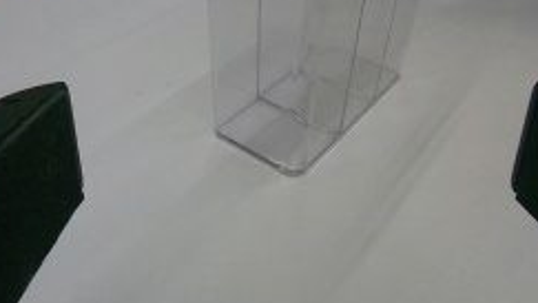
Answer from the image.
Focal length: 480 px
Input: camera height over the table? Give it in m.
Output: approximately 0.178 m
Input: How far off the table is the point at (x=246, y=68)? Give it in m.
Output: approximately 0.055 m
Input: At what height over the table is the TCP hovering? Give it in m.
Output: approximately 0.115 m
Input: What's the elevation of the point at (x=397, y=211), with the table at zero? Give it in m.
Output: approximately 0.000 m
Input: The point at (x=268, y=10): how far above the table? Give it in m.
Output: approximately 0.089 m
